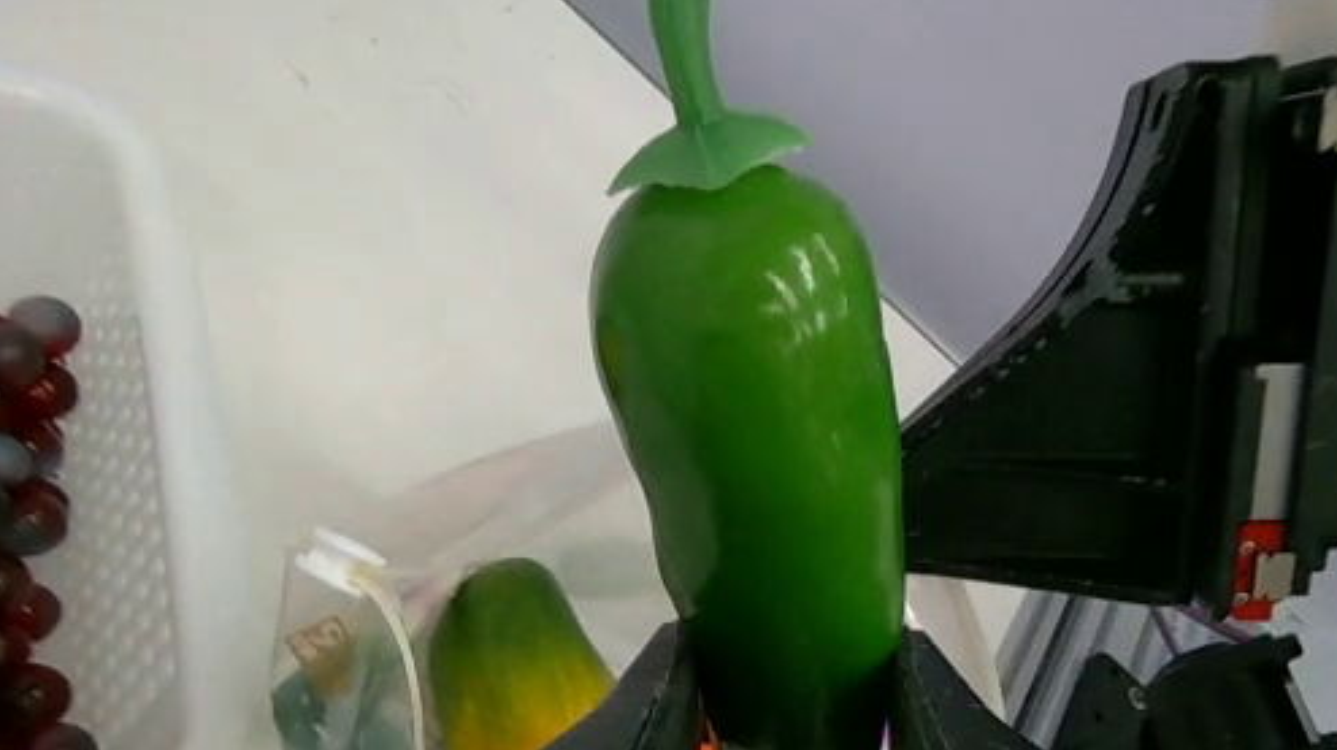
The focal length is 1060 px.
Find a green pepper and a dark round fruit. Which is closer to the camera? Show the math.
Green pepper: pixel (740, 345), depth: about 10.2 cm
Dark round fruit: pixel (47, 318), depth: about 33.9 cm
Depths: 10.2 < 33.9
Closer to the camera: green pepper
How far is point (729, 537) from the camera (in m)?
0.113
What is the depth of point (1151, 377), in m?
0.202
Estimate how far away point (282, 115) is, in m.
0.519
